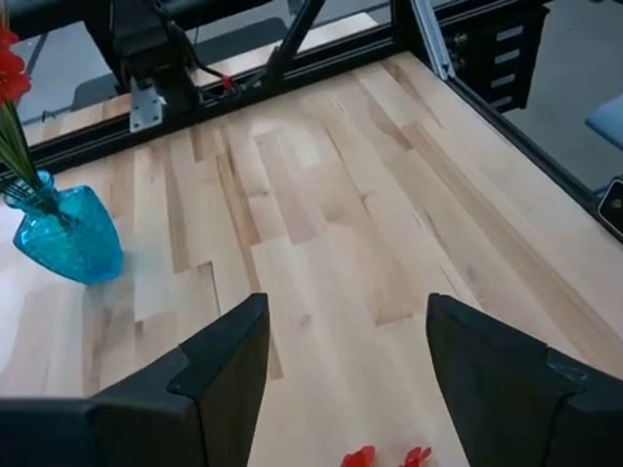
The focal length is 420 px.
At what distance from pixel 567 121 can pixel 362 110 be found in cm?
162.3

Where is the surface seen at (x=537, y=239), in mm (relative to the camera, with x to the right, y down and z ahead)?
(211, 6, 389)

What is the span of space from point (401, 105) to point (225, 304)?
35.5 centimetres

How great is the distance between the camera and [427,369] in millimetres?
333

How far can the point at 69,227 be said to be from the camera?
1.350 ft

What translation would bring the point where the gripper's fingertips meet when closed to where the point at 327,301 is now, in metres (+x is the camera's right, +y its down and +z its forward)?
(0.005, 0.044, 0.283)

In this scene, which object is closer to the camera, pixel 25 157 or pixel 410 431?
pixel 410 431

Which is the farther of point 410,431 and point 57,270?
point 57,270

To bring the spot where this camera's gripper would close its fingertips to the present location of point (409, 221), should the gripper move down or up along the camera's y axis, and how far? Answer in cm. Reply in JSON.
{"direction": "up", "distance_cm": 3.3}

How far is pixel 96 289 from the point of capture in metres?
0.46

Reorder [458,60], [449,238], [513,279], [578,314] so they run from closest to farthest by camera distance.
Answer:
[578,314] → [513,279] → [449,238] → [458,60]

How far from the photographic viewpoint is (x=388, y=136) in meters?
0.53

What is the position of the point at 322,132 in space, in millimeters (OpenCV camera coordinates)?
(15, -135, 565)

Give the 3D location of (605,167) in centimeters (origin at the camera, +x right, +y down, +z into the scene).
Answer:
(112.3, -25.0, 159.3)

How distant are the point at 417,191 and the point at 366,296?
0.14 metres

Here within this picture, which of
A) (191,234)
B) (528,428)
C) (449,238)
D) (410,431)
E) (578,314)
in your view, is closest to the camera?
(528,428)

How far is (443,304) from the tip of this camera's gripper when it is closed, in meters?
0.02

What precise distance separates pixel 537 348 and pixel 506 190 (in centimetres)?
40.3

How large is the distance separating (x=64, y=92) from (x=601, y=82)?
3055 millimetres

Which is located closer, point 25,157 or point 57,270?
point 25,157

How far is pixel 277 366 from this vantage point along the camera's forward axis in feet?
1.18

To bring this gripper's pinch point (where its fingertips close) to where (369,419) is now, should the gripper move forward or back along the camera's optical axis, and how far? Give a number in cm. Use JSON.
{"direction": "forward", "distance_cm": 20.7}

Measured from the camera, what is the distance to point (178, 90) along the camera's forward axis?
2.031 ft

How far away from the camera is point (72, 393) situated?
382 mm

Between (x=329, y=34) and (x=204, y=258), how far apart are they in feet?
1.60

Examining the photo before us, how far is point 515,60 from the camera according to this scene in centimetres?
71.6

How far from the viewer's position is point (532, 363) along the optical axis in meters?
0.07
